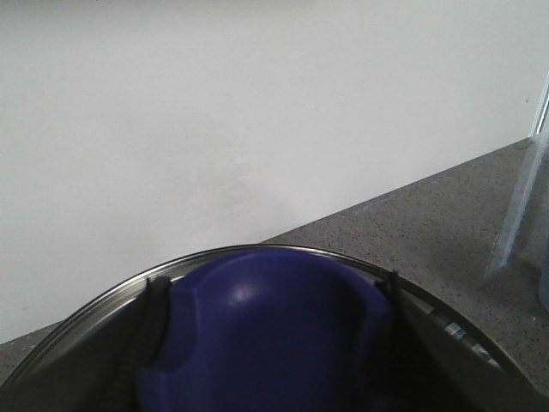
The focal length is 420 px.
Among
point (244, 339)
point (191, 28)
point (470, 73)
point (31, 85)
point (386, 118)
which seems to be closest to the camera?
point (244, 339)

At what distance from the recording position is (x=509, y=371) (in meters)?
0.168

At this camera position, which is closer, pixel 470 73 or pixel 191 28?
pixel 191 28

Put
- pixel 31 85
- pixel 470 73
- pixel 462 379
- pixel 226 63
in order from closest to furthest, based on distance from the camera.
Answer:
1. pixel 462 379
2. pixel 31 85
3. pixel 226 63
4. pixel 470 73

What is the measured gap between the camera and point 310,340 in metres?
0.097

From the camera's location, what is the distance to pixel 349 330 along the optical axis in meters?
0.096

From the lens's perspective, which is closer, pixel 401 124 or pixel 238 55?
pixel 238 55

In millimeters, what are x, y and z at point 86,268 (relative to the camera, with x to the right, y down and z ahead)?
(-159, 68, 355)

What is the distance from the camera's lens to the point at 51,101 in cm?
28.6

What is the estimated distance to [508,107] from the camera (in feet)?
1.898

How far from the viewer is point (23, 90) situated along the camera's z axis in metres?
0.275

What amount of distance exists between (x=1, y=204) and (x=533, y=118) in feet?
2.191

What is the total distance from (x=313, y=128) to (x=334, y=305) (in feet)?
1.080

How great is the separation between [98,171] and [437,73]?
0.369 metres

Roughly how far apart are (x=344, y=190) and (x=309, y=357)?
39.7 centimetres

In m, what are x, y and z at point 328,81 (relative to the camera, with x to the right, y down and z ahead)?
(0.051, -0.100, 0.401)

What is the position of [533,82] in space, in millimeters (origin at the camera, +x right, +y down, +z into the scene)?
(353, -143, 581)

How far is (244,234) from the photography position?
43.4 centimetres

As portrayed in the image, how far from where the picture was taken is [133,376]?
0.073 meters

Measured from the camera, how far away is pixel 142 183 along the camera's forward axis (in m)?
0.348

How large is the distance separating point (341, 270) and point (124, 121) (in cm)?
25.9

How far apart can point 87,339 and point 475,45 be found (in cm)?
52.3
